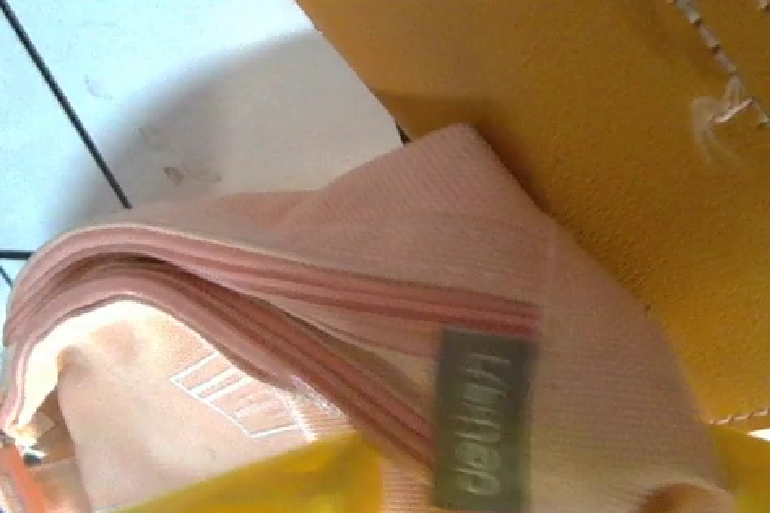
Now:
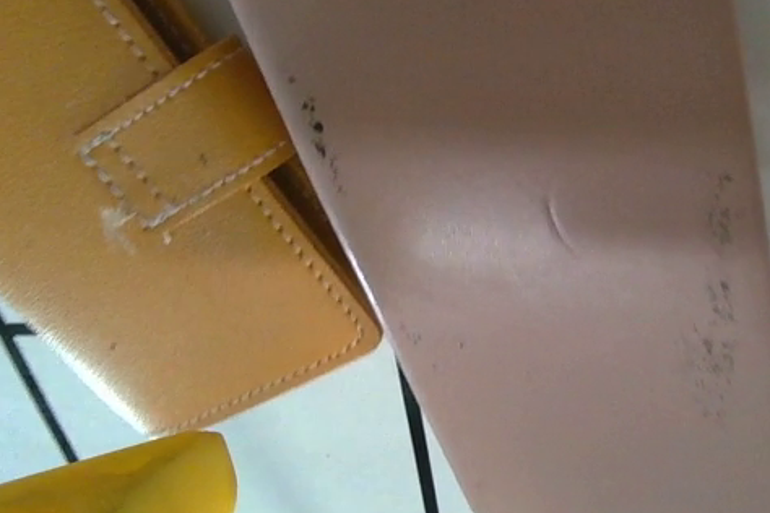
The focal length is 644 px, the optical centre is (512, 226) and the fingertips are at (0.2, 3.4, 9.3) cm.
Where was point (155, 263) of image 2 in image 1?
[760, 186]
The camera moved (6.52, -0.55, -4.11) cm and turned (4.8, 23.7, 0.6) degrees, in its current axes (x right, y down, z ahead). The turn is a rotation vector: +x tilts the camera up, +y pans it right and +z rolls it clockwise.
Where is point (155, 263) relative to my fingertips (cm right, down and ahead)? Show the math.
Same point in image 1: (760, 186)
Lens distortion: small
With the camera's turn undone = (760, 186) rotated by (-4.8, -23.7, -0.6) degrees = (482, 241)
Shift in x = 482 - 155 = 327 px
Pixels from centre = 482 - 512 = -30 px
Depth = (focal length × move right - pixels from centre × move ahead) / shift = (644 × 6.52 - (-30) × (-4.11)) / 327 = (4198.88 - 123.3) / 327 = 4075.58 / 327 = 12.5 cm
Right of the camera = (x - centre x) × depth / focal length = (155 - 512) × 12.5 / 644 = -6.9 cm
Down from the camera = (y - centre y) × depth / focal length = (263 - 226) × 12.5 / 644 = 0.7 cm
Offset = (right, down, depth) - fingertips = (-6.9, 0.7, 12.5) - (0.2, 3.4, 9.3) = (-7.1, -2.7, 3.2) cm
Is that point where the fingertips would close? no
